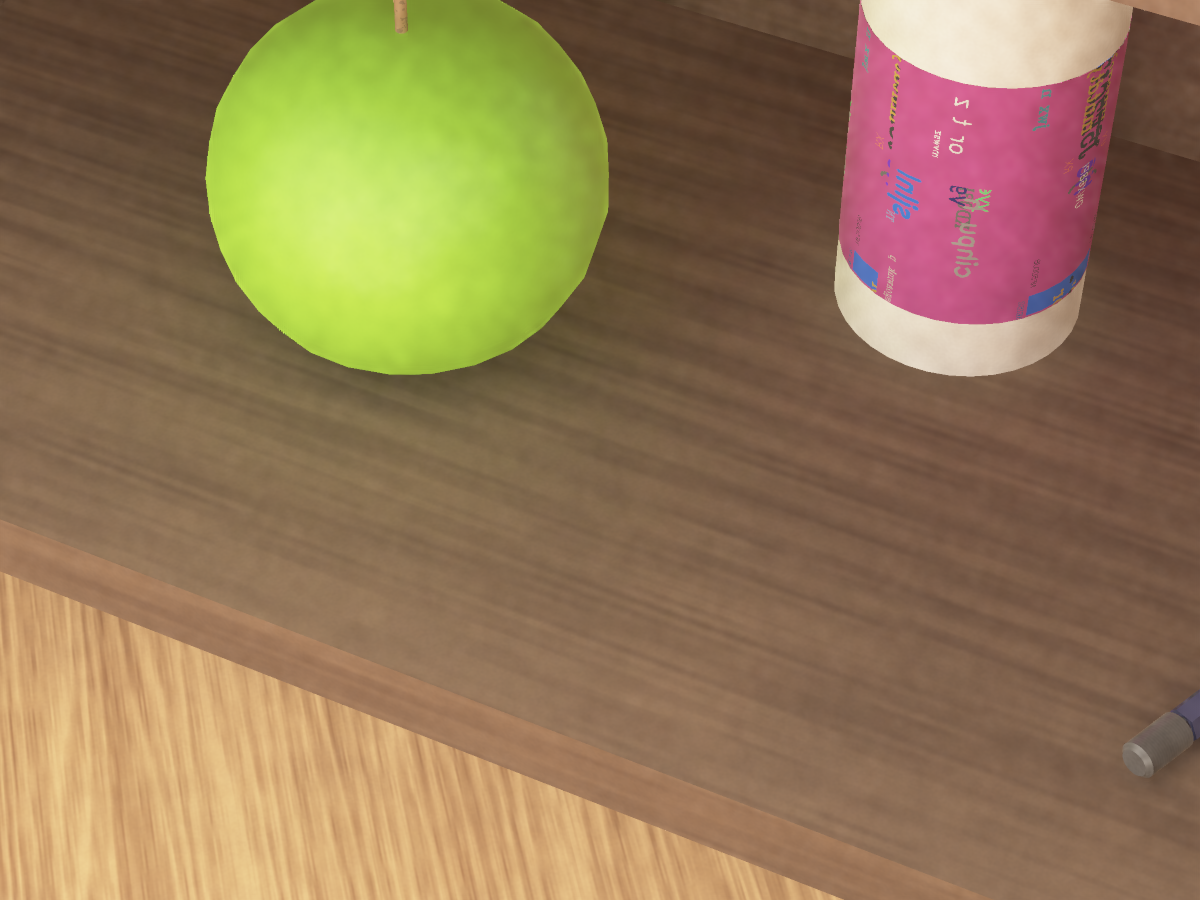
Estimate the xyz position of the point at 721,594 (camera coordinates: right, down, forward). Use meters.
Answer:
(0.024, 0.028, 0.558)

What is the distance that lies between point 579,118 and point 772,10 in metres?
0.123

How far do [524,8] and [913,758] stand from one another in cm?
23.7

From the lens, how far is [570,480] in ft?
1.900

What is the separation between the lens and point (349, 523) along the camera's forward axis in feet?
1.871

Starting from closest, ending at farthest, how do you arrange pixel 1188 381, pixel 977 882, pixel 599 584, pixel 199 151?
pixel 977 882
pixel 599 584
pixel 1188 381
pixel 199 151

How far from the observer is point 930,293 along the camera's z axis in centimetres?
58.6

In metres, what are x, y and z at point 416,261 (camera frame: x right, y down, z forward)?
(-0.035, -0.036, 0.550)

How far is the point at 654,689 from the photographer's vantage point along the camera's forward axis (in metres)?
0.542

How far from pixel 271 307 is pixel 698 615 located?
105 millimetres

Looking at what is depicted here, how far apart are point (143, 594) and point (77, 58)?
163 millimetres

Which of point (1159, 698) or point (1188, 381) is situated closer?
point (1159, 698)

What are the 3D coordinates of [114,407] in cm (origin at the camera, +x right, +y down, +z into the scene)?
(-10.0, -0.9, 59.2)

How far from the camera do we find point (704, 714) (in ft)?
1.764

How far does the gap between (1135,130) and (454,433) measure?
0.178 meters

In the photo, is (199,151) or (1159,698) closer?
(1159,698)

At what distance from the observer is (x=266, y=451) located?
1.915 feet

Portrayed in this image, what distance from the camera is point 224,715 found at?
1.830ft

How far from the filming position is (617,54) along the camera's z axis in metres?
0.674

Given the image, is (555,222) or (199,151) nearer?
(555,222)

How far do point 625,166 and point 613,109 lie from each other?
20 millimetres

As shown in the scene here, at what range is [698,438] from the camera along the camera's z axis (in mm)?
588

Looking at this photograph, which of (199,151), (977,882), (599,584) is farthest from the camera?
(199,151)
